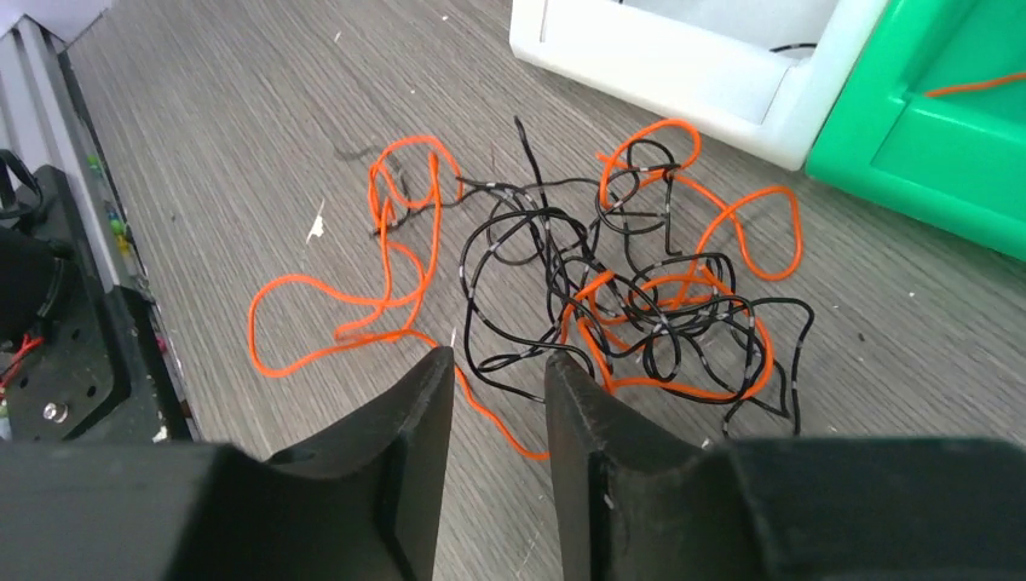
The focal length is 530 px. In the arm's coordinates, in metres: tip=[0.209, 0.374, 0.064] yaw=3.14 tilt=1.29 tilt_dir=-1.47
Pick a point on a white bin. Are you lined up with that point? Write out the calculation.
White bin: pixel (674, 55)
Spot straight below the gripper: (542, 394)
Gap right in the image ~ 0.061 m
Gap up in the image ~ 0.097 m
Image right, in the arm's axes = (cos(yaw), sin(yaw)) = (cos(3.14), sin(3.14)) = (-1.000, 0.002)
Image up, in the arm's axes = (-sin(yaw), cos(yaw)) = (-0.002, -1.000)
Move = gap right * image right + gap up * image up = 0.061 * (-1.000, 0.002) + 0.097 * (-0.002, -1.000) = (-0.061, -0.097) m
Target = tip + move = (0.209, 0.374) + (-0.061, -0.097) = (0.148, 0.277) m
Distance to move = sqrt((-0.061)**2 + (-0.097)**2) = 0.115 m
Lined up (within 0.02 m)? 0.115 >= 0.02, so no
